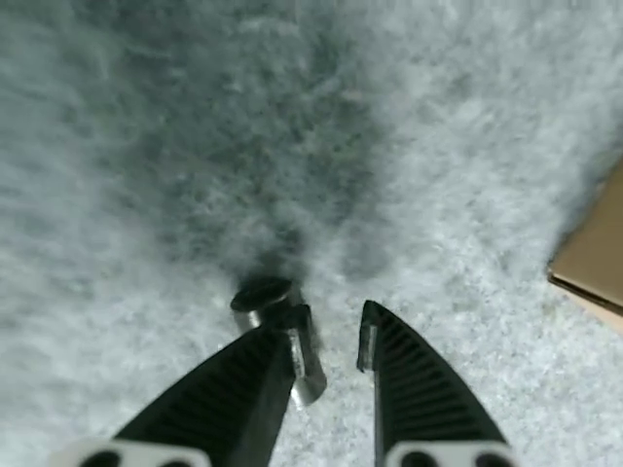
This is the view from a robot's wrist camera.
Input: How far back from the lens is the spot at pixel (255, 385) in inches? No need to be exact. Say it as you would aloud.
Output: four inches
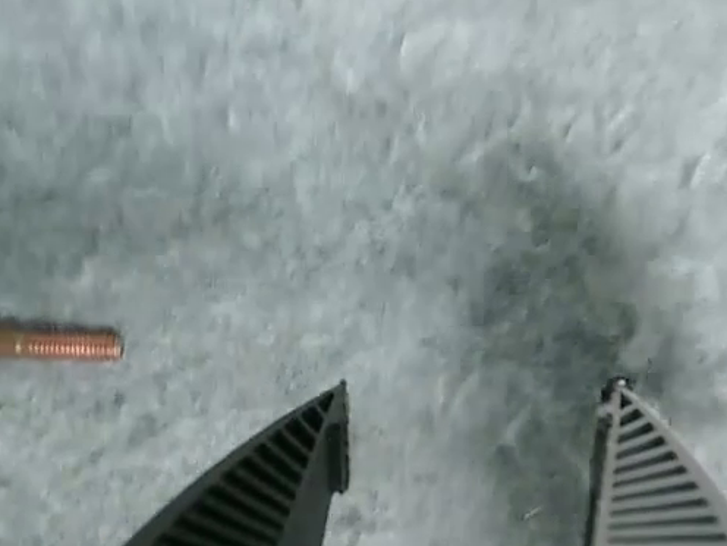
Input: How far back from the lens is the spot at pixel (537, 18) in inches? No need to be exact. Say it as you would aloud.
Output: ten inches
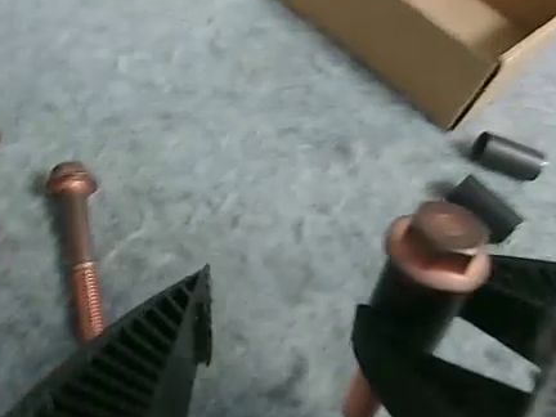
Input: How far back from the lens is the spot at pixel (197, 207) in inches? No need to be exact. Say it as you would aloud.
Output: ten inches
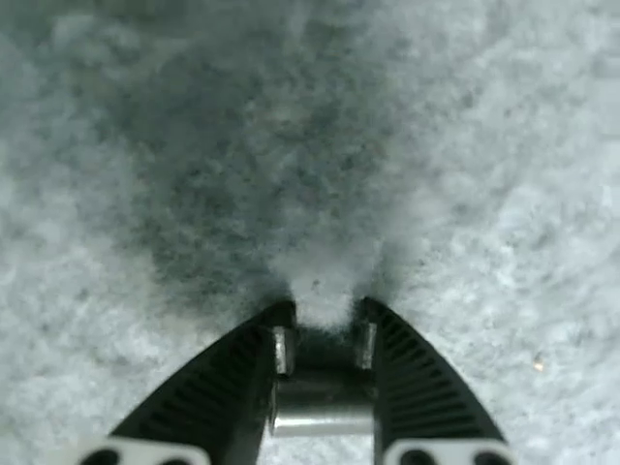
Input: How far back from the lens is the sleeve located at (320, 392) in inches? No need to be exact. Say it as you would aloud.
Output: five inches
